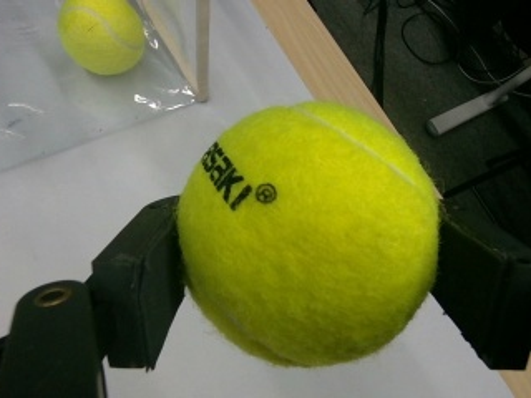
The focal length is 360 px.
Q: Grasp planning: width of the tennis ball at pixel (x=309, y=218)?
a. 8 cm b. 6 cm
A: b. 6 cm
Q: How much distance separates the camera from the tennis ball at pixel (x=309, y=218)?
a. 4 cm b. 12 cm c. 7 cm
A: c. 7 cm
